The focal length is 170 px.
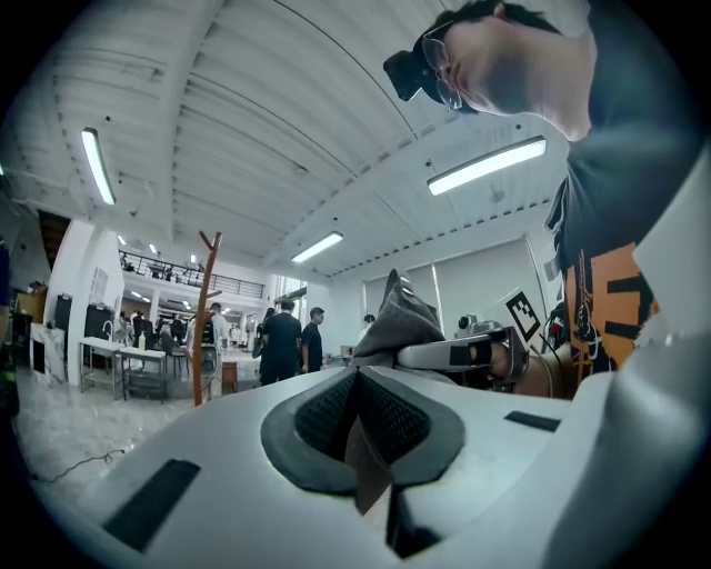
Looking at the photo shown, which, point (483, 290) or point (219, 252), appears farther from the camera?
point (219, 252)

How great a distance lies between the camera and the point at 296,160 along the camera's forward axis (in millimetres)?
1433

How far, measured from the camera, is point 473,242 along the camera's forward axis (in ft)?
8.399

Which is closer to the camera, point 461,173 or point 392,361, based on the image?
point 392,361

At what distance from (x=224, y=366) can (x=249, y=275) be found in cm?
466.7

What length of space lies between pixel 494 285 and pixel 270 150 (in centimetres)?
368.3

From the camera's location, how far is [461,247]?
2694 millimetres

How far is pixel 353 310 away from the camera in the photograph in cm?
416.9

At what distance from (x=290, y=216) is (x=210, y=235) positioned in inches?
68.34

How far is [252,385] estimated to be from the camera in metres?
2.710

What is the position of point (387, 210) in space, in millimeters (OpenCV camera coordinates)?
(431, -1025, 2245)

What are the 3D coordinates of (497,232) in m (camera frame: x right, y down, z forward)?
(2.384, -0.851, 2.296)

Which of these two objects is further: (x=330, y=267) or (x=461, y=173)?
(x=330, y=267)

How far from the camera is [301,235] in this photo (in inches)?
102.24

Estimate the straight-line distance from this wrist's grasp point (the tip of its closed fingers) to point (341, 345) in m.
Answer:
4.480

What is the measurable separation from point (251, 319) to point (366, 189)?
655.0 cm

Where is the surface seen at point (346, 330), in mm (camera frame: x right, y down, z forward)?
(-276, 1246, 4251)

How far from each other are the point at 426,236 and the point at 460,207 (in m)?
0.866

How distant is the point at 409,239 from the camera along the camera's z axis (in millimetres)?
3014

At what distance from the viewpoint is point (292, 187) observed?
69.62 inches

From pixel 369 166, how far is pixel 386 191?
42.2 centimetres

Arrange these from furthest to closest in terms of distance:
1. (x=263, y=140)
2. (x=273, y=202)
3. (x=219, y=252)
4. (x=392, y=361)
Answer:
(x=219, y=252) > (x=273, y=202) > (x=263, y=140) > (x=392, y=361)

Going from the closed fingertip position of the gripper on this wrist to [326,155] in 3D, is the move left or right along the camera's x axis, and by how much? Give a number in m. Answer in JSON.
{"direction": "left", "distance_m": 0.309}

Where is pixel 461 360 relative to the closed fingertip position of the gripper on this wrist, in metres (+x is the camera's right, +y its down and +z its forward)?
(0.098, 0.025, 0.034)

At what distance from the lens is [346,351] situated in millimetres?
3897

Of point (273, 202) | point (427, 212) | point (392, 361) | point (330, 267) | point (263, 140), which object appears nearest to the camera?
point (392, 361)

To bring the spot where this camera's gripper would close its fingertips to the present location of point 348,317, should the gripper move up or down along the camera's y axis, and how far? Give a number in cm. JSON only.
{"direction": "down", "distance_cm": 83.5}
